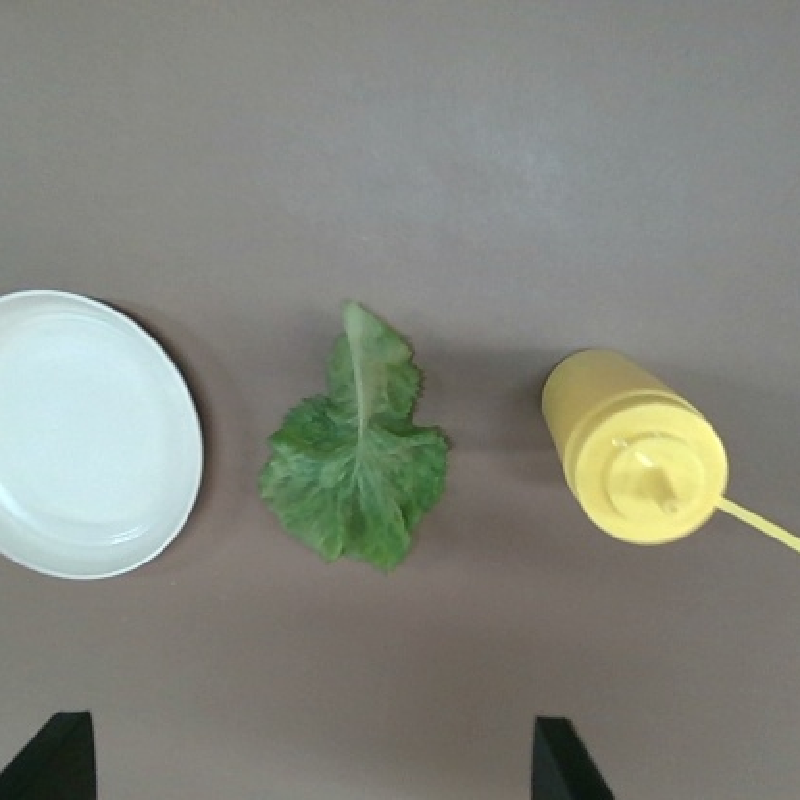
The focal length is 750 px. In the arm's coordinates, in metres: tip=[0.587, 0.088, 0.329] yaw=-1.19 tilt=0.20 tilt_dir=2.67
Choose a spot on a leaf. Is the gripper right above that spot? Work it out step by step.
Leaf: at (350, 479)
Spot straight below the gripper: (424, 438)
Error right in the image: about -0.047 m
Error up in the image: about -0.029 m
Image right, in the arm's axes = (cos(yaw), sin(yaw)) = (cos(-1.19), sin(-1.19)) = (0.372, -0.928)
Image up, in the arm's axes = (-sin(yaw), cos(yaw)) = (0.928, 0.372)
Move = error right * image right + error up * image up = -0.047 * (0.372, -0.928) + (-0.029) * (0.928, 0.372) = (-0.044, 0.033) m
New position = tip + move = (0.587, 0.088) + (-0.044, 0.033) = (0.543, 0.121) m
Length of the move = sqrt((-0.044)^2 + 0.033^2) = 0.055 m
Lined up (within 0.02 m)? 0.055 >= 0.02, so no
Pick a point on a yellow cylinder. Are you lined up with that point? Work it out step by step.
Yellow cylinder: at (645, 462)
Spot straight below the gripper: (424, 438)
Error right in the image: about 0.100 m
Error up in the image: about 0.024 m (as if seen from straight overhead; perspective puts the point's pixel below the landing spot)
Image right, in the arm's axes = (cos(yaw), sin(yaw)) = (cos(-1.19), sin(-1.19)) = (0.372, -0.928)
Image up, in the arm's axes = (-sin(yaw), cos(yaw)) = (0.928, 0.372)
Move = error right * image right + error up * image up = 0.100 * (0.372, -0.928) + 0.024 * (0.928, 0.372) = (0.059, -0.084) m
New position = tip + move = (0.587, 0.088) + (0.059, -0.084) = (0.646, 0.004) m
Length of the move = sqrt(0.059^2 + (-0.084)^2) = 0.103 m
Lined up (within 0.02 m)? 0.103 >= 0.02, so no
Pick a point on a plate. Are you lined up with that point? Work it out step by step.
Plate: at (64, 441)
Spot straight below the gripper: (424, 438)
Error right in the image: about -0.250 m
Error up in the image: about -0.011 m
Image right, in the arm's axes = (cos(yaw), sin(yaw)) = (cos(-1.19), sin(-1.19)) = (0.372, -0.928)
Image up, in the arm's axes = (-sin(yaw), cos(yaw)) = (0.928, 0.372)
Move = error right * image right + error up * image up = -0.250 * (0.372, -0.928) + (-0.011) * (0.928, 0.372) = (-0.103, 0.228) m
New position = tip + move = (0.587, 0.088) + (-0.103, 0.228) = (0.484, 0.316) m
Length of the move = sqrt((-0.103)^2 + 0.228^2) = 0.250 m
Lined up (within 0.02 m)? 0.250 >= 0.02, so no
